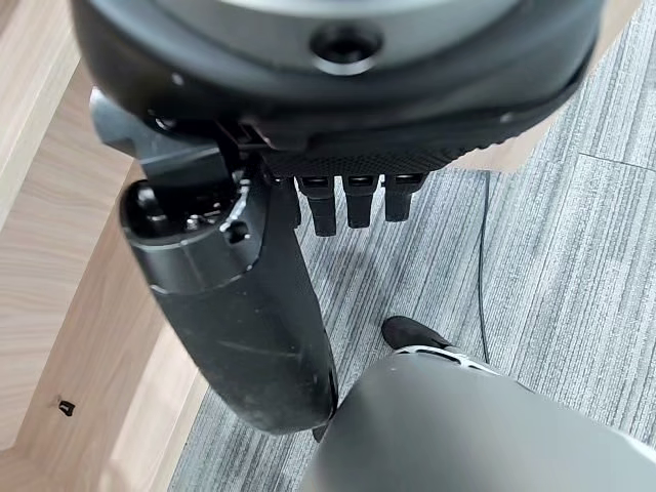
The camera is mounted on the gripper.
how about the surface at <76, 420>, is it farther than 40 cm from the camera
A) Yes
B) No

A

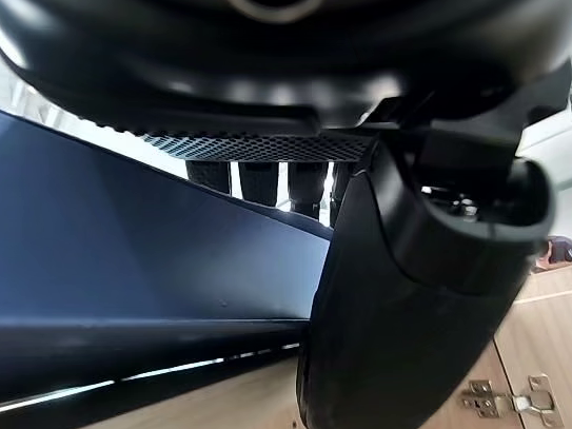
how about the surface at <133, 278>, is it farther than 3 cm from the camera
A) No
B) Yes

B

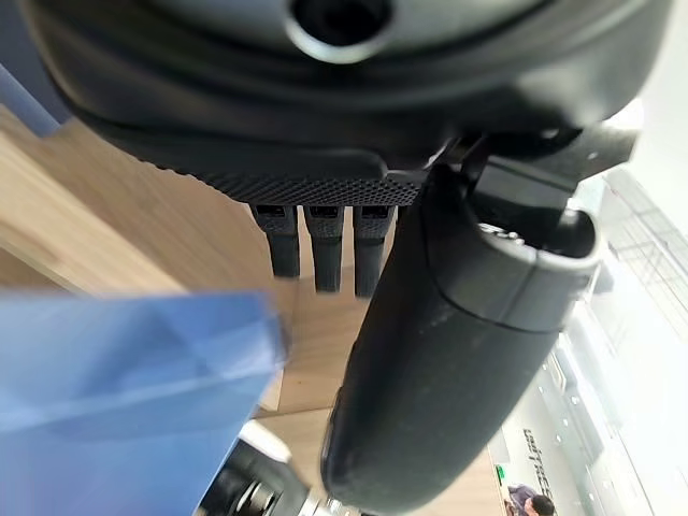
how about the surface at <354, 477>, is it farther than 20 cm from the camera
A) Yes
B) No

B

